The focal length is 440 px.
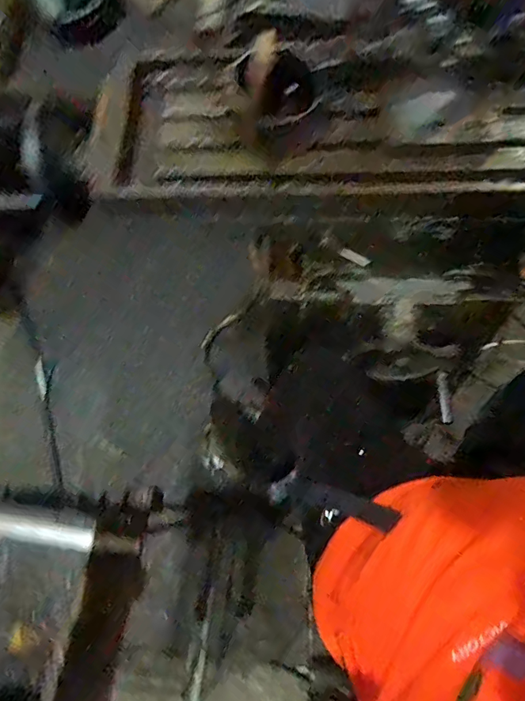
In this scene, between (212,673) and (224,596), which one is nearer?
(212,673)

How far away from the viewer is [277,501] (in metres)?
1.051

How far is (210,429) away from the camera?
1078 millimetres

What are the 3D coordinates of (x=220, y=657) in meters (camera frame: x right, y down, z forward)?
(-0.111, 0.810, 1.043)

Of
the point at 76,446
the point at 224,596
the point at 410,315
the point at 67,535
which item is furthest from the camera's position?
the point at 76,446

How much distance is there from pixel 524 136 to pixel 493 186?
0.072 meters

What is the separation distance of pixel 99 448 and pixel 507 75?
1.272 metres

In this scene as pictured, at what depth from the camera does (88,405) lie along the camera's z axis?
1358 millimetres

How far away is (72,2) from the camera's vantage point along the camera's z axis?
130.9 cm

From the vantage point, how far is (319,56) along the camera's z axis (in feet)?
1.867

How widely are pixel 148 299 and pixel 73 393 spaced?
387mm

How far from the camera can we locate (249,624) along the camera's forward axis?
1.112 m

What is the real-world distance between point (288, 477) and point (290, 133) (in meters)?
0.772

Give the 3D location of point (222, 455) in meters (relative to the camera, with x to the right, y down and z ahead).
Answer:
(-0.103, 0.272, 1.062)

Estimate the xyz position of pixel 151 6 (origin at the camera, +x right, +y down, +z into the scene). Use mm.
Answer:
(-327, -977, 1411)

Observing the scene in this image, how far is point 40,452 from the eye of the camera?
1.459m

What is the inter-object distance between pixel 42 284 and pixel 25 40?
0.637 meters

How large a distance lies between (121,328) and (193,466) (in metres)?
0.508

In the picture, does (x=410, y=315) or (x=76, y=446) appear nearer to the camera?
(x=410, y=315)

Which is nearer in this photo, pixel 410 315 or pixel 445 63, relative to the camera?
pixel 445 63

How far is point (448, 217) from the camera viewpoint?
575mm

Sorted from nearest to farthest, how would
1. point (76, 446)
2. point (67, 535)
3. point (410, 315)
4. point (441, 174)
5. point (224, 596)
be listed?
1. point (67, 535)
2. point (441, 174)
3. point (410, 315)
4. point (224, 596)
5. point (76, 446)

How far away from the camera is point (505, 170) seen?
1.775 feet
